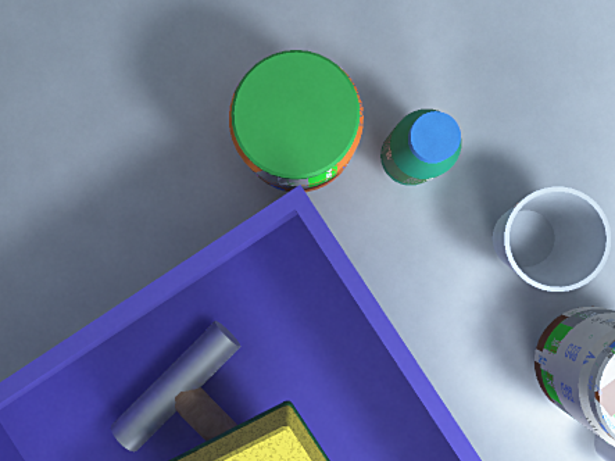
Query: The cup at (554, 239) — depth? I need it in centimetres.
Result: 58.2 centimeters.
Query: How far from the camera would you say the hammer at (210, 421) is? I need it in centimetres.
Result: 55.9 centimeters.
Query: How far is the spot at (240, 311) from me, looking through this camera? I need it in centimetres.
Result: 58.4 centimeters.
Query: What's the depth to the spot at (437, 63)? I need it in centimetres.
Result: 58.7 centimeters.
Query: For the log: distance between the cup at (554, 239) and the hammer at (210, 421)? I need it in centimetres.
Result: 28.6 centimeters.
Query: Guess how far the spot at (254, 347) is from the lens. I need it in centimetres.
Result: 58.4 centimeters.
